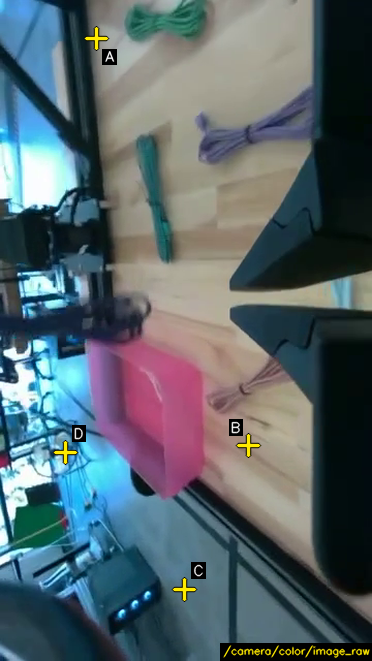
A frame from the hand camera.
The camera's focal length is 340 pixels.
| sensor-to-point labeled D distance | 437 cm |
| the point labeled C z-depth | 256 cm |
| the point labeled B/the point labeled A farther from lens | the point labeled A |
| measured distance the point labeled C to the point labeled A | 321 cm |
